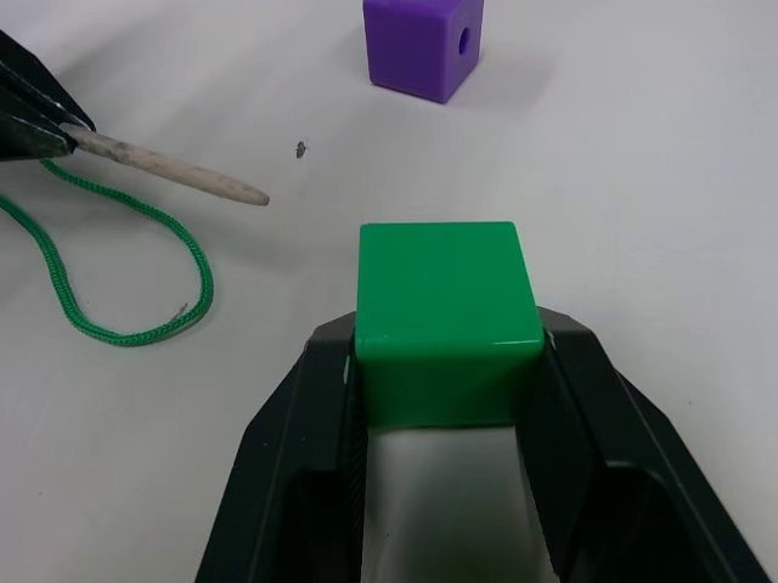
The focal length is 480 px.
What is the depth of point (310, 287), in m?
0.110
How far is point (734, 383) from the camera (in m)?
0.093
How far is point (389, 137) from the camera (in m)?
0.143
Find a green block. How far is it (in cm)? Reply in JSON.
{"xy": [450, 330], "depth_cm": 7.3}
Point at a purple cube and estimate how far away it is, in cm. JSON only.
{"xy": [422, 41], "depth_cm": 13.7}
